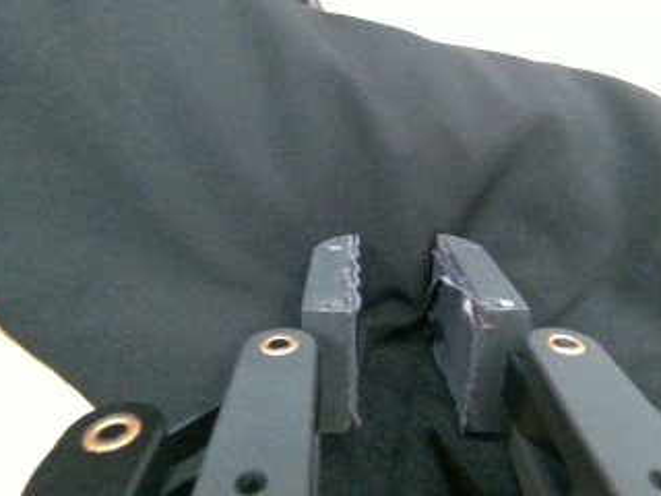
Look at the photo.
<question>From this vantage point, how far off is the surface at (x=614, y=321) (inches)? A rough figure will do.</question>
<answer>4 in.</answer>
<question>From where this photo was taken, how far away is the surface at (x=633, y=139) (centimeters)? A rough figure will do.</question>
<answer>12 cm.</answer>
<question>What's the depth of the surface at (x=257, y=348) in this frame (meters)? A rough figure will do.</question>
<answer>0.07 m.</answer>
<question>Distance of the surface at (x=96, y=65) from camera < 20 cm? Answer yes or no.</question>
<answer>Yes.</answer>
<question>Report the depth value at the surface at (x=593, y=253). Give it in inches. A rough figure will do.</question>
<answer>4 in.</answer>
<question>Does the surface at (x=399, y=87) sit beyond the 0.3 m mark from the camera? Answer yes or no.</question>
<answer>No.</answer>
